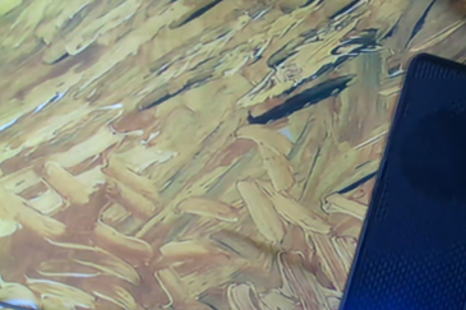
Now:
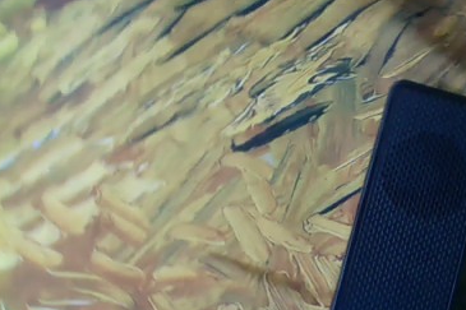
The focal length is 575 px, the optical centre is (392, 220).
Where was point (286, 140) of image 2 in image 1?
[306, 114]
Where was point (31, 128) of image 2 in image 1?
[35, 90]
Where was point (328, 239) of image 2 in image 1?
[347, 220]
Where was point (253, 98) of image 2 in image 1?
[272, 68]
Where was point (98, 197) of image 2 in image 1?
[105, 165]
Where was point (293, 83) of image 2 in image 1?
[314, 53]
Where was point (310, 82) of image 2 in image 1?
[333, 53]
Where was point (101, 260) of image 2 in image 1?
[105, 232]
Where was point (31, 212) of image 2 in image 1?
[32, 178]
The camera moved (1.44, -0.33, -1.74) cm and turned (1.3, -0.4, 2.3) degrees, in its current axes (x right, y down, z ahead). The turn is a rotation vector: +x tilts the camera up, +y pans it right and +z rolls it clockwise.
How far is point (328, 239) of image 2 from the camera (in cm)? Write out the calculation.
Match in image 1: (347, 220)
Lens distortion: small
Corrected for the turn = (347, 220) rotated by (-1.3, 0.4, -2.3) degrees = (351, 235)
Disparity in x = 351 - 328 = 23 px
Pixels from centre = 351 - 392 = -41 px
Depth = (focal length * move right - pixels from centre * move ahead) / disparity = (575 * 1.44 - (-41) * (-1.74)) / 23 = (828 - 71.34) / 23 = 756.66 / 23 = 32.9 cm
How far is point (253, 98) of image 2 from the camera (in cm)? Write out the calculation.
Match in image 1: (272, 68)
Lens distortion: small
Corrected for the turn = (272, 68) rotated by (-1.3, 0.4, -2.3) degrees = (271, 87)
Disparity in x = 271 - 253 = 18 px
Pixels from centre = 271 - 392 = -121 px
Depth = (focal length * move right - pixels from centre * move ahead) / disparity = (575 * 1.44 - (-121) * (-1.74)) / 18 = (828 - 210.54) / 18 = 617.46 / 18 = 34.3 cm
